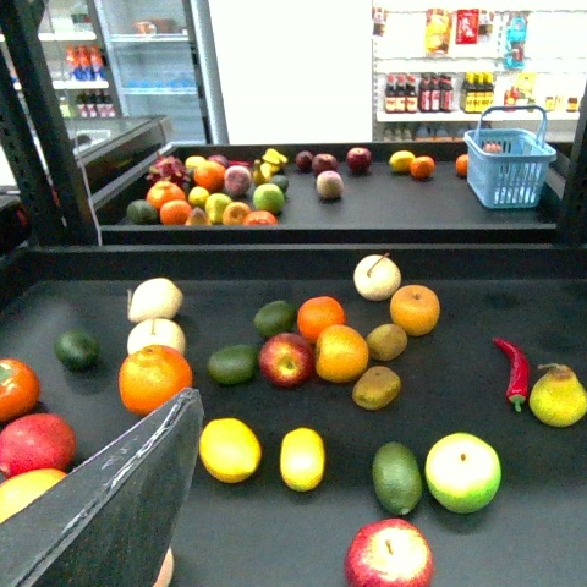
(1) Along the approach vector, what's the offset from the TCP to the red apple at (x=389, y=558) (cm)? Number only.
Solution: 18.8
